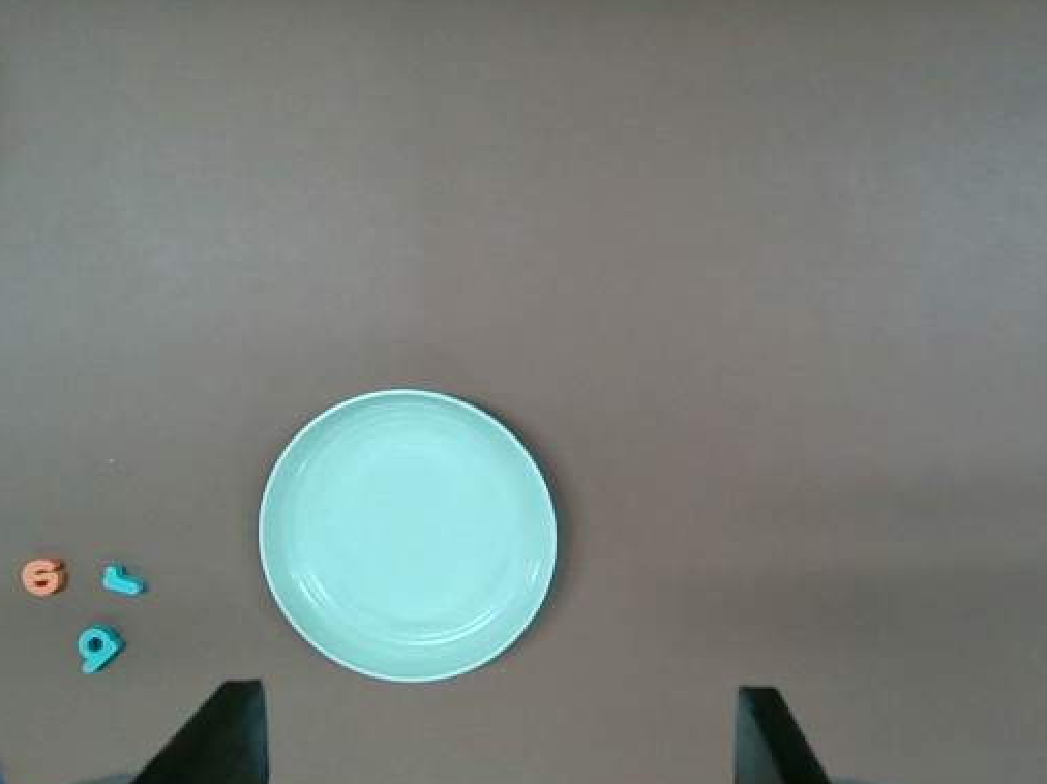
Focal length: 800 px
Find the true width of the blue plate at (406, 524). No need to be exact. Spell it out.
One hundred ninety-eight millimetres.
